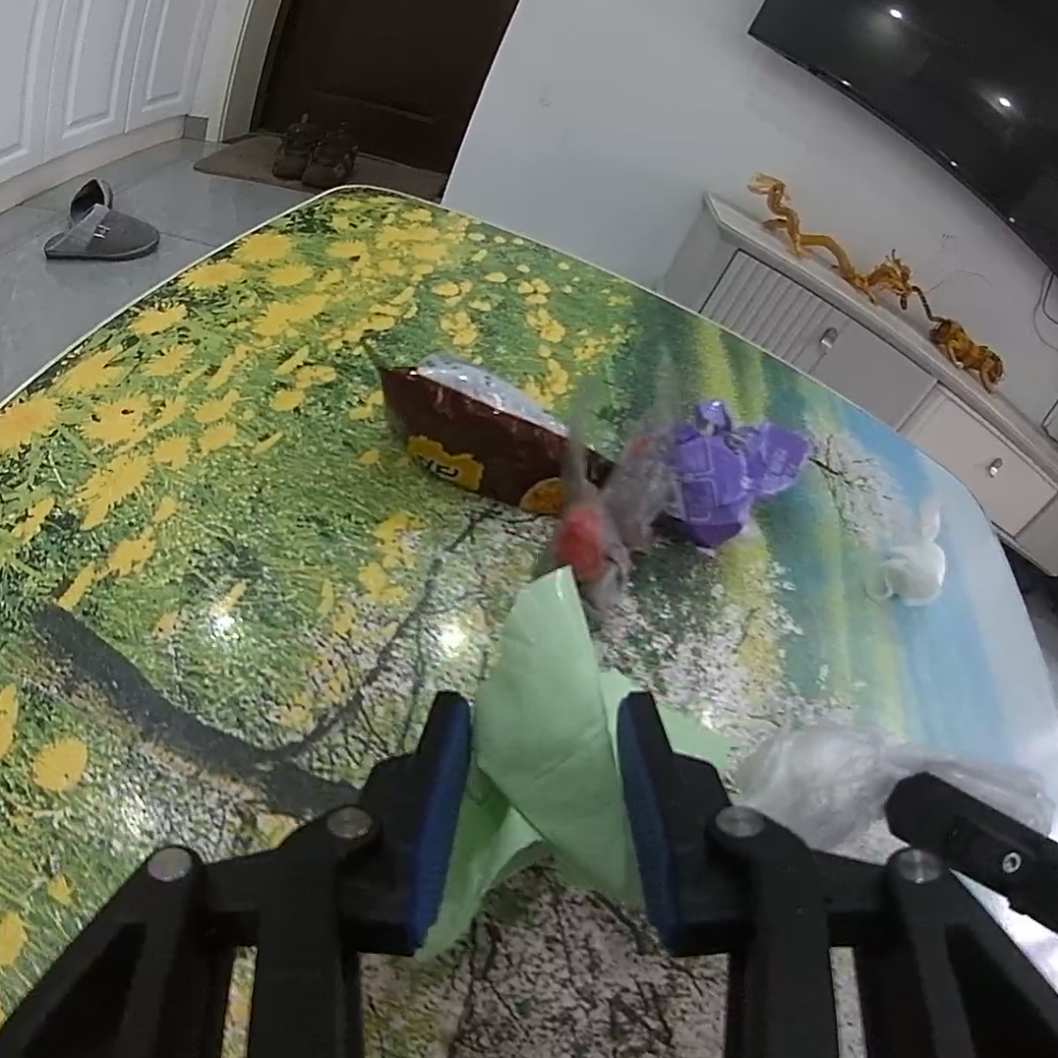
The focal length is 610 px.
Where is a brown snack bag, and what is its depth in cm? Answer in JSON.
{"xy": [476, 440], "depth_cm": 19.5}
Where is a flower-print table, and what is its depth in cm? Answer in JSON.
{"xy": [161, 499], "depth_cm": 16.3}
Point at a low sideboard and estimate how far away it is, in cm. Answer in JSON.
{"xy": [899, 351], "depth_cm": 113.2}
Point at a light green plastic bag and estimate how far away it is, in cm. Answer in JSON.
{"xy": [555, 705], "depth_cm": 11.7}
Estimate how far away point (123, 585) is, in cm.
14.1
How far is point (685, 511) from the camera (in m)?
0.218
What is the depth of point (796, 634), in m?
0.231
